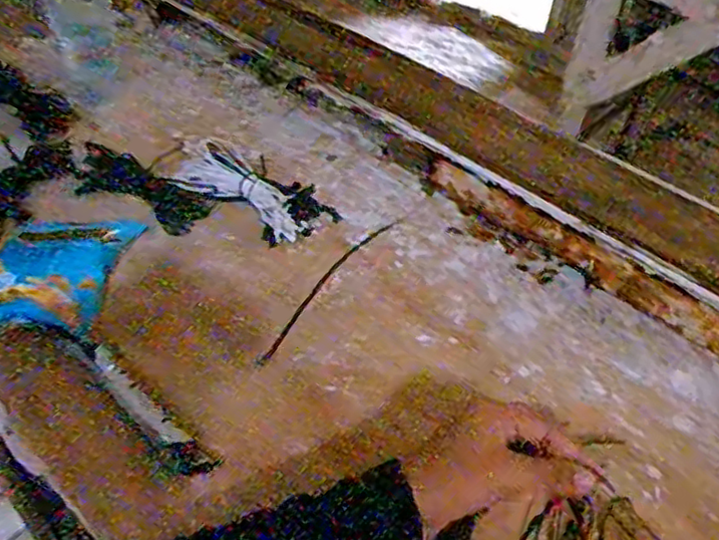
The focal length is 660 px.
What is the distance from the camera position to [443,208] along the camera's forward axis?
67.7 cm

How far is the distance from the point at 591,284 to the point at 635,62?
102.2 cm

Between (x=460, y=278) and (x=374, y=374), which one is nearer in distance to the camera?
(x=374, y=374)

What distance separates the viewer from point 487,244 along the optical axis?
2.126ft

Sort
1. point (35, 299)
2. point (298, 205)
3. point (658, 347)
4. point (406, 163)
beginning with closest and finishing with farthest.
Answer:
point (35, 299) → point (658, 347) → point (298, 205) → point (406, 163)

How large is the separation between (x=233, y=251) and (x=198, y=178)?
84 millimetres

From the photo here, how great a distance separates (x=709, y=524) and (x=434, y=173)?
0.403 m

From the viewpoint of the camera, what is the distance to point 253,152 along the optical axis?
2.241ft

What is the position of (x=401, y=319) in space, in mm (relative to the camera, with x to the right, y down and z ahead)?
(36, 43, 568)

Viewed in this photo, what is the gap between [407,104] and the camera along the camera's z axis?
2.443 ft

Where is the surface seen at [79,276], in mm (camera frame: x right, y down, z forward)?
(-230, 5, 541)

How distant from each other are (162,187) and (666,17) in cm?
117.5

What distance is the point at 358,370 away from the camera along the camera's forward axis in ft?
1.697

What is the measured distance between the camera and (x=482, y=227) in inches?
26.06

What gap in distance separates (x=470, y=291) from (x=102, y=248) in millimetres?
326

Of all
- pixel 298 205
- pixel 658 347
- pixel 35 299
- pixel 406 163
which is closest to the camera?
pixel 35 299

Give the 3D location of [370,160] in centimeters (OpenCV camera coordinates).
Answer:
(1.2, -12.0, 72.0)

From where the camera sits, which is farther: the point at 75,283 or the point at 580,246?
the point at 580,246

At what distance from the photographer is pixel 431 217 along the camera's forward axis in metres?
0.669

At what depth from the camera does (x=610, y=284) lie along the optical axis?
0.591 meters

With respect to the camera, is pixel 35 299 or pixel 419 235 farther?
pixel 419 235

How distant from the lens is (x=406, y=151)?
0.717 m

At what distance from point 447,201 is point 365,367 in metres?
0.235
